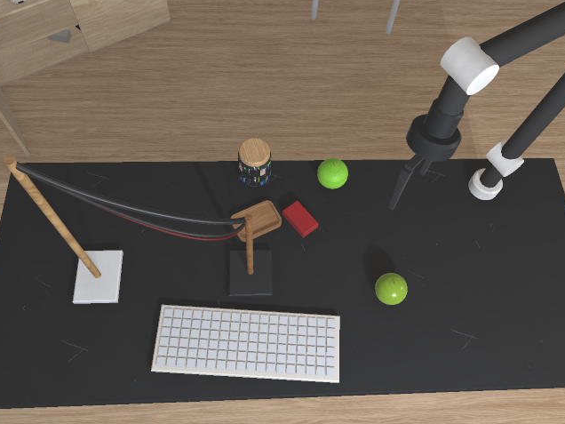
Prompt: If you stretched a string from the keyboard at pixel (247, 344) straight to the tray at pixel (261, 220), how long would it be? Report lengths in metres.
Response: Approximately 0.278 meters.

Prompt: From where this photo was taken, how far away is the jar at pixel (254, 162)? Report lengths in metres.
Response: Approximately 1.111 meters.

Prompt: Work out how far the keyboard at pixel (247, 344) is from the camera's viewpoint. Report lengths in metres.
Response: Approximately 1.014 meters.

